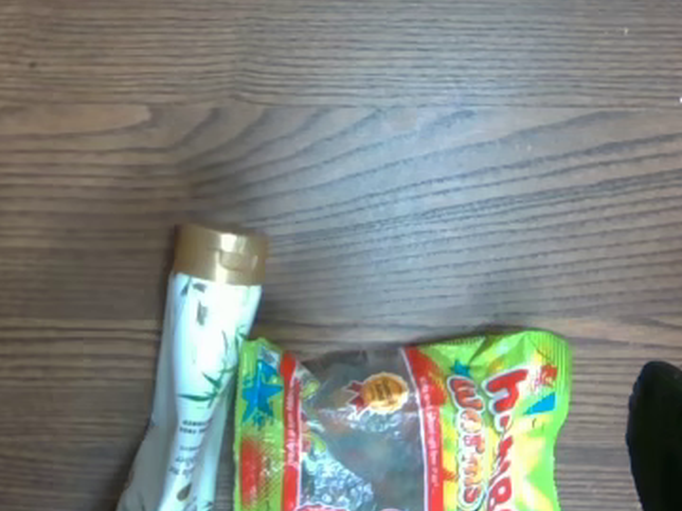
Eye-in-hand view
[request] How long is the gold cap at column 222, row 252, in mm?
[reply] 44mm
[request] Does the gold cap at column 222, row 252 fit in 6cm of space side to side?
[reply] Yes
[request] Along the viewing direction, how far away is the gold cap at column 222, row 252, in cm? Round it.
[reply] 30cm
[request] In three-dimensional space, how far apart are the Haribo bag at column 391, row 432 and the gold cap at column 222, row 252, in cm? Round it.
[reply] 12cm
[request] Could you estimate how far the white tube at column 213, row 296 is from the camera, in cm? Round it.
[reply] 30cm
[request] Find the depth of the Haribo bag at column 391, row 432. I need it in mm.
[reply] 306mm
